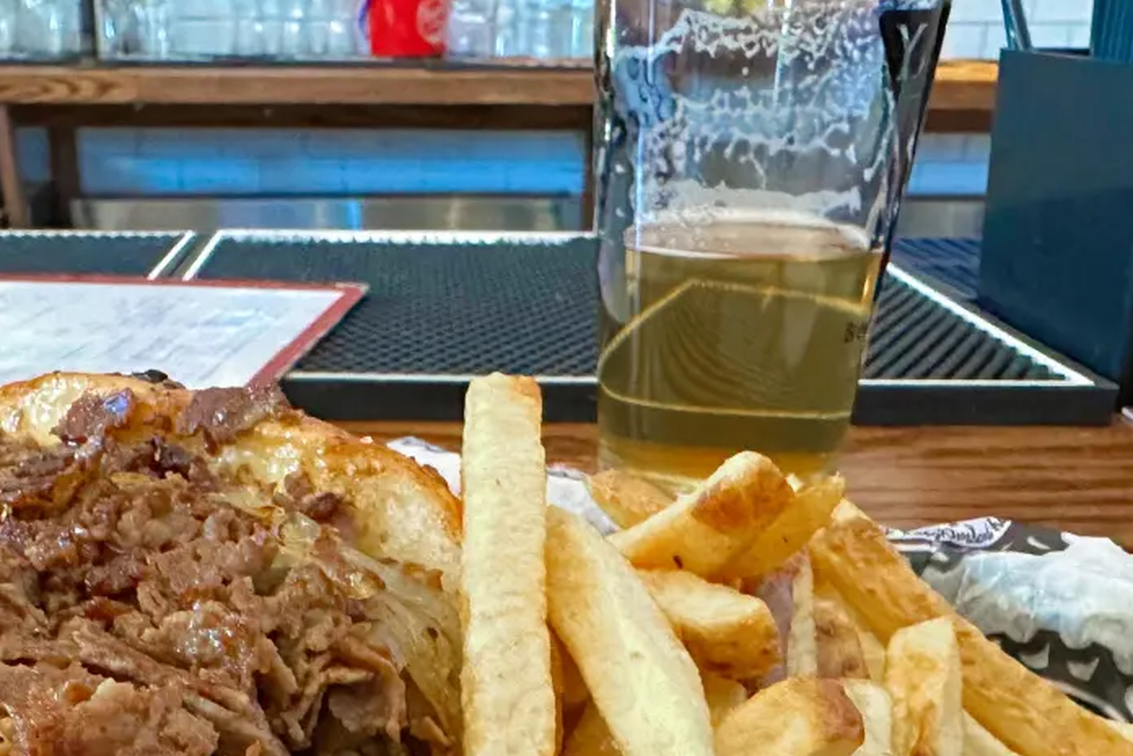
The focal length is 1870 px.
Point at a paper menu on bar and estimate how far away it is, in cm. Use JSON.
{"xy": [2, 334], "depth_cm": 50.7}
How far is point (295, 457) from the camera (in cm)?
31.6
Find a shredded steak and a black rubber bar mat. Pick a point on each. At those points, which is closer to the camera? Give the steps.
Shredded steak: pixel (101, 639), depth ≈ 24.9 cm
Black rubber bar mat: pixel (552, 331), depth ≈ 53.2 cm
Comparison: 24.9 < 53.2
Closer to the camera: shredded steak
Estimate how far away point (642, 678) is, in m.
0.241
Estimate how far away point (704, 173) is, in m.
0.391
